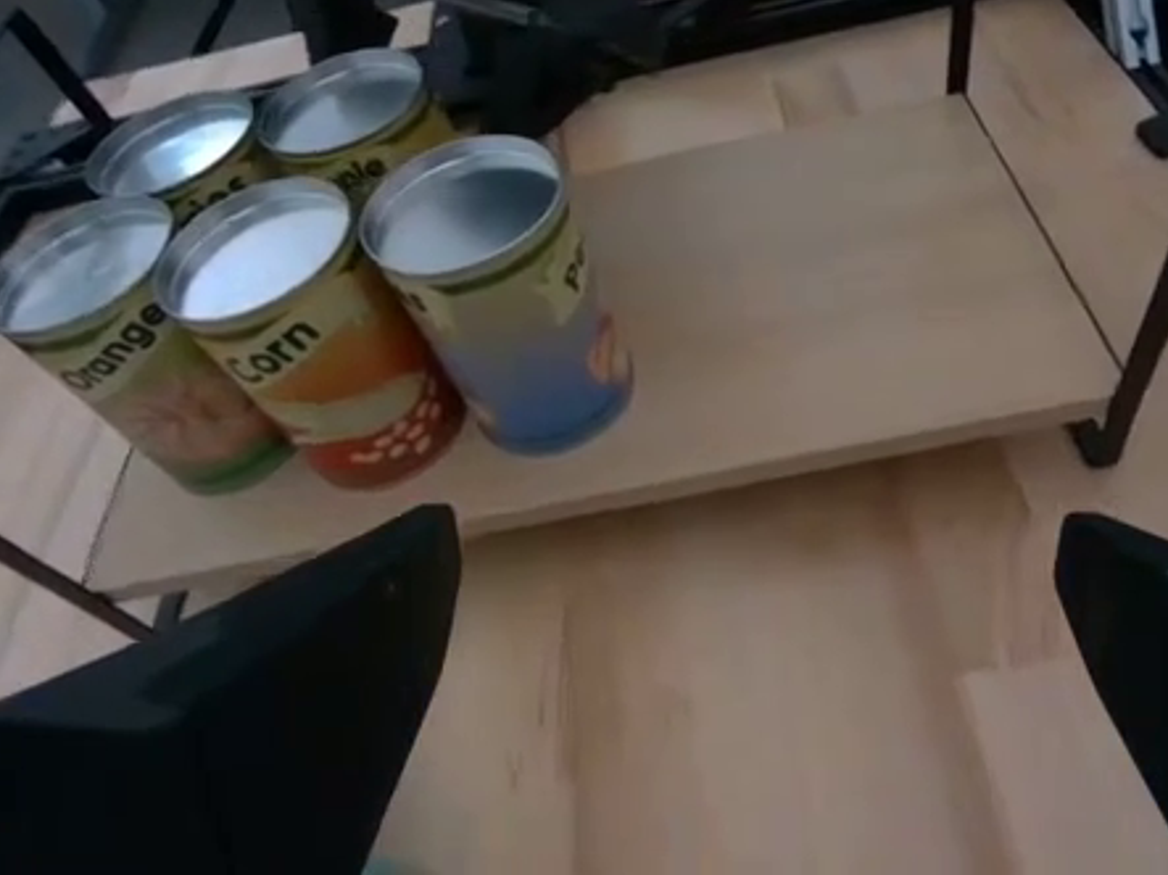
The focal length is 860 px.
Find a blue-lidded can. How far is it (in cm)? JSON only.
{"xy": [470, 230], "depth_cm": 26.9}
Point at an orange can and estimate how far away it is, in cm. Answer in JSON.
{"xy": [278, 293], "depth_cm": 26.1}
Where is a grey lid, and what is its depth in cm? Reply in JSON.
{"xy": [172, 141], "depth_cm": 33.4}
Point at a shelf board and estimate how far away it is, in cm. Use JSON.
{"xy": [858, 325], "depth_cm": 34.1}
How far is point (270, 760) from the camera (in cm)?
6.4
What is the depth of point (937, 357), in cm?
32.4
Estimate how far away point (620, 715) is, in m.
0.30
